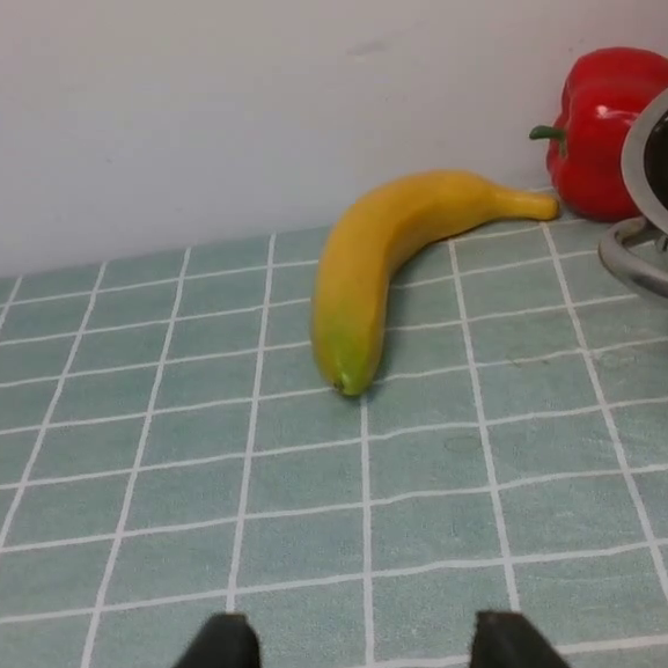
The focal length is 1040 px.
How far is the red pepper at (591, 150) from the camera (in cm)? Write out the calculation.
Actual size ≈ 7.7 cm
Endpoints: (571, 208), (628, 48)
Size in the image = √((628 - 571)² + (208 - 48)²) = 170 px
Distance from the camera = focal length · actual size / size in the image = 1040 · 7.7 / 170 = 47.1 cm
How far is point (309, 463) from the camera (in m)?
0.396
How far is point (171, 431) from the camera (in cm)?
42.6
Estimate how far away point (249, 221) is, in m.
0.555
